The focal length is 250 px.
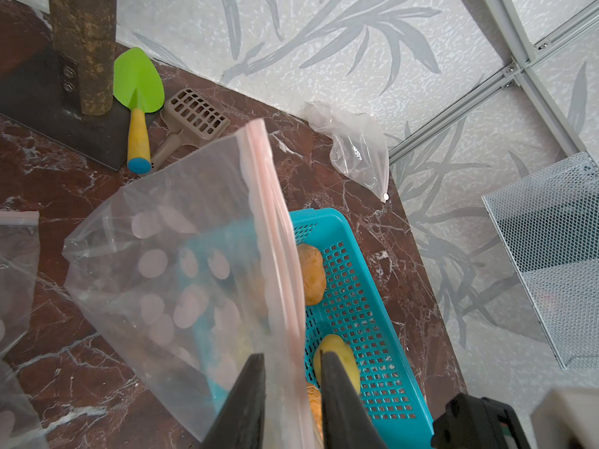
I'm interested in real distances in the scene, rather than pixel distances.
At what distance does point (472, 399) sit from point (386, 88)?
666mm

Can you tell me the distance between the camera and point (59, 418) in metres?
0.22

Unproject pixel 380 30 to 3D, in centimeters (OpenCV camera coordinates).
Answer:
(16.2, -36.6, 50.8)

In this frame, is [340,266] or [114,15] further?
[340,266]

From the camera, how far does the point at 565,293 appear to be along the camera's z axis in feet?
1.62

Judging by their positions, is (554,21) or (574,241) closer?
(574,241)

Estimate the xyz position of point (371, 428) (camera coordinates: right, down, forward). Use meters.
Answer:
(0.018, 0.047, 0.063)

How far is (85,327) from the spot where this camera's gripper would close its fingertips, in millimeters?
267

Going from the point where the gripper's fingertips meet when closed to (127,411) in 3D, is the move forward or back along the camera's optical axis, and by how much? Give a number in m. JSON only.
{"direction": "forward", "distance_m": 0.150}

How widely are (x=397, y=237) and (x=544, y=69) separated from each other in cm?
49.7

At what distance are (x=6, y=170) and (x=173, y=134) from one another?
186mm

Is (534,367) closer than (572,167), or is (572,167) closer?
(572,167)

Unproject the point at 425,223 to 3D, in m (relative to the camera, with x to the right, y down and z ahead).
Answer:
(0.392, -0.004, 0.799)

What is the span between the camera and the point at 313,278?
0.38m

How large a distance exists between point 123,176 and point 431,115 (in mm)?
813

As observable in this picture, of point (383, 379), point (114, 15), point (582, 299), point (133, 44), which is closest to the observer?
point (114, 15)

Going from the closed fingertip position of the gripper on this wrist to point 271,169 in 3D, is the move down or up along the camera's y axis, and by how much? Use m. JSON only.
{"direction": "up", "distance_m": 0.069}

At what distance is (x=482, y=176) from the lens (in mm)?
697

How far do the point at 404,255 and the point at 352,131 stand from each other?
34.0cm

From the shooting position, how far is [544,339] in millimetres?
582

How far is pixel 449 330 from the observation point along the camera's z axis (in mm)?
726

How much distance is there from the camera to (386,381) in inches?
14.72

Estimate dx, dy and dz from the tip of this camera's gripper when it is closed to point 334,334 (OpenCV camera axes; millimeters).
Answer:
(55, 108, 293)

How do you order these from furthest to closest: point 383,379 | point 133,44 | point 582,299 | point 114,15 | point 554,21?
point 554,21, point 582,299, point 133,44, point 383,379, point 114,15

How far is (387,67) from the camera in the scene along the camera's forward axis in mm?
588

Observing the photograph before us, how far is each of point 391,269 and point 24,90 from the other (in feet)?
2.27

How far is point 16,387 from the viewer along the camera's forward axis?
20.9 cm
